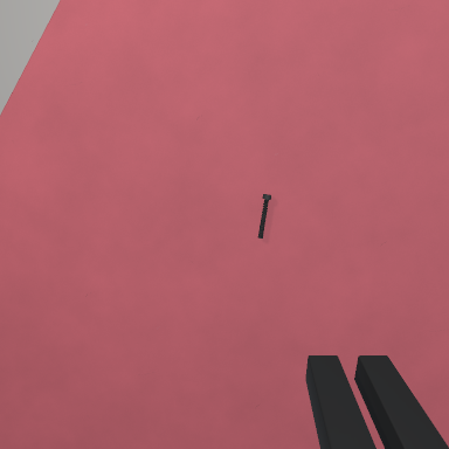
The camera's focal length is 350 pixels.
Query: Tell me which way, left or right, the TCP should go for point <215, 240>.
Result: left
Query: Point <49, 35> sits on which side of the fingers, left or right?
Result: left
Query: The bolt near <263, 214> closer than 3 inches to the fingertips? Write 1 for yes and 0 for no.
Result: 0
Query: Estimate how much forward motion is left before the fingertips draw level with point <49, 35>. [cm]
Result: 20.2
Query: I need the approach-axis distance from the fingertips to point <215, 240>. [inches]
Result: 6.4
